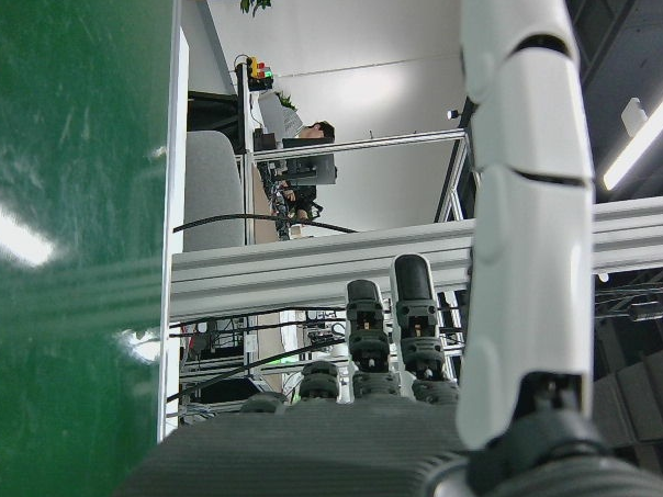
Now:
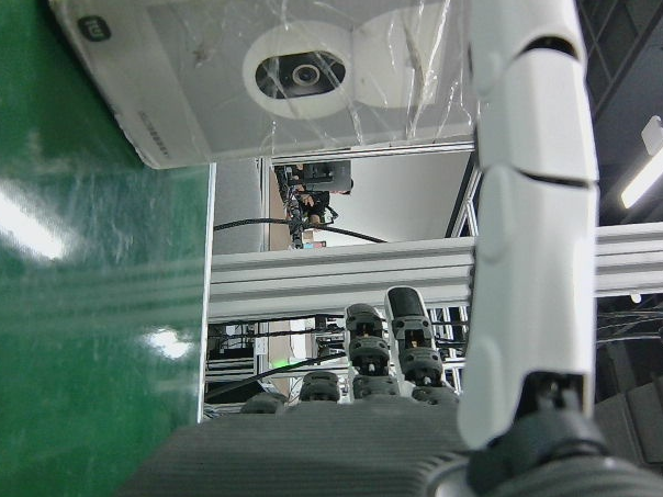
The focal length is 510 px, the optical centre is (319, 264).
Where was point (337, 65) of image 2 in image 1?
moved
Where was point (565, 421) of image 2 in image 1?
on the gripper
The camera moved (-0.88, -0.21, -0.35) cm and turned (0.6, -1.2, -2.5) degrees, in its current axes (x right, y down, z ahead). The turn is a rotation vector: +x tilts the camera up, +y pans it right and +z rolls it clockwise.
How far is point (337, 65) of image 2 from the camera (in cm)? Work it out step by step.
In image 1: it moved, so can't triangulate
Depth ≈ 17.8 cm
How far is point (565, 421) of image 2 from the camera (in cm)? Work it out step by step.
In image 1: it moves with the camera, so can't triangulate
Depth ≈ 6.1 cm
